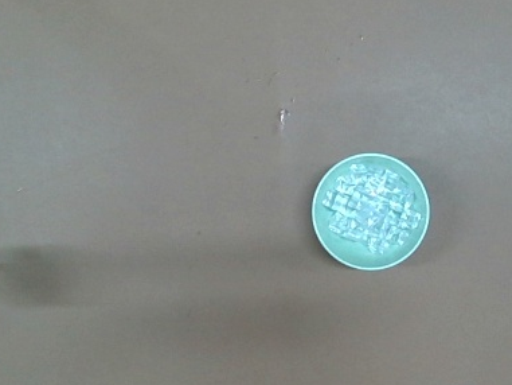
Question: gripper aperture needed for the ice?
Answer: 10.9 centimeters

